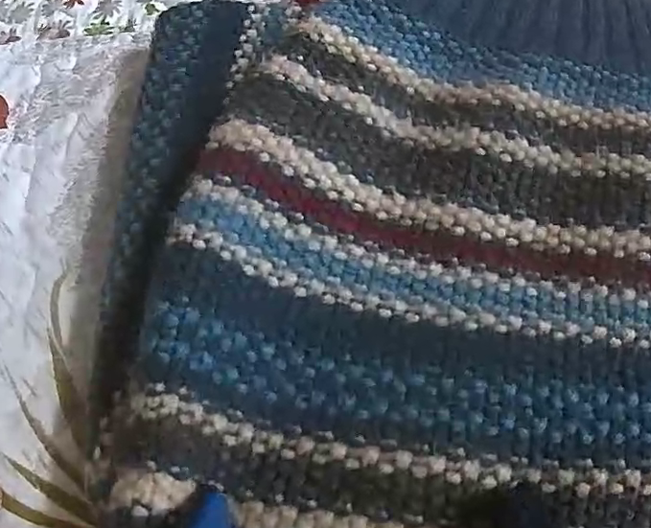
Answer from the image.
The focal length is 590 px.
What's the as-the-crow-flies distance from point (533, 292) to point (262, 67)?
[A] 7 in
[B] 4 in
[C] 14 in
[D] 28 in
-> [B]
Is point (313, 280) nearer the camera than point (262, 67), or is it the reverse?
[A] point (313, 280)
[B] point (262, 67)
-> [A]
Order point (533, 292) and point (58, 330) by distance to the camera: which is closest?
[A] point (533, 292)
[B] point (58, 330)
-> [A]
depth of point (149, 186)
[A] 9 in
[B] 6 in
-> [B]
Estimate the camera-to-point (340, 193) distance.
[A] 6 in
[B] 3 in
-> [A]
